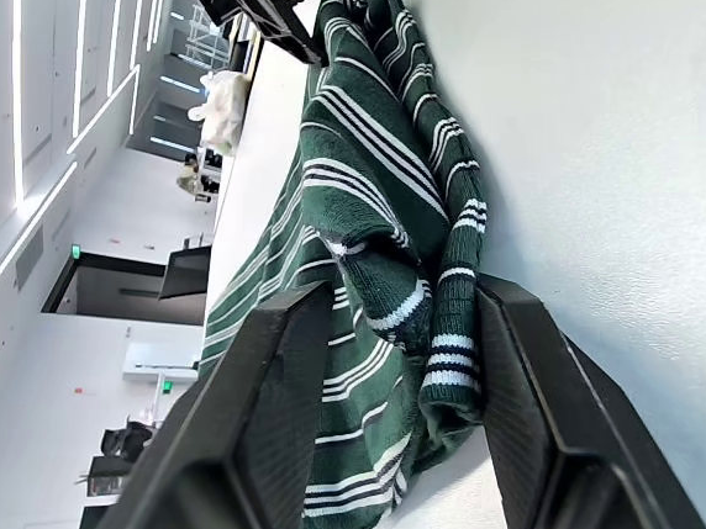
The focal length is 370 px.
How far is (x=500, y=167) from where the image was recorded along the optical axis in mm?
114

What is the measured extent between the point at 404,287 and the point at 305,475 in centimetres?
4.4

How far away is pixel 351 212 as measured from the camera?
0.10 meters

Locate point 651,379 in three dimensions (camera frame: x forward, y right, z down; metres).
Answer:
(0.068, 0.057, 0.022)

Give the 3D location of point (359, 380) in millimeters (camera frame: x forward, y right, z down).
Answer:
(133, 3, 42)

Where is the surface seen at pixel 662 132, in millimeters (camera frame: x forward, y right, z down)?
(76, 66, -28)

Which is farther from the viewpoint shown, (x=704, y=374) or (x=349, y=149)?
(x=349, y=149)

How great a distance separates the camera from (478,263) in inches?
3.69

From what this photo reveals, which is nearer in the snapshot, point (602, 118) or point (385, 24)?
point (602, 118)

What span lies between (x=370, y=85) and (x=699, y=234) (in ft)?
0.38

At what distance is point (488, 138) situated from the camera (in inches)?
4.81

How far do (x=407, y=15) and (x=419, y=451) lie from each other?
0.629 feet

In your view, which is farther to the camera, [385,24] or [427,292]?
[385,24]

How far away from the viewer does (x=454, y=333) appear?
81 mm

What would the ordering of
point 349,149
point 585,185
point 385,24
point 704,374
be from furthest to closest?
1. point 385,24
2. point 349,149
3. point 585,185
4. point 704,374

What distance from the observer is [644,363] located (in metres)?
0.07

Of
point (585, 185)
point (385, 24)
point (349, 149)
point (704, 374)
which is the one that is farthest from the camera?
point (385, 24)

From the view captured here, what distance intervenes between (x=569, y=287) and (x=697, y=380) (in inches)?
1.15

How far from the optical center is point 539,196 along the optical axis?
3.85 inches

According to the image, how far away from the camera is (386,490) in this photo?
0.376ft

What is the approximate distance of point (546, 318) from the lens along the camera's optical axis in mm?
66

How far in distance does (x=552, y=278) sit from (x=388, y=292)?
0.04 metres

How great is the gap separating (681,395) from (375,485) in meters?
0.09
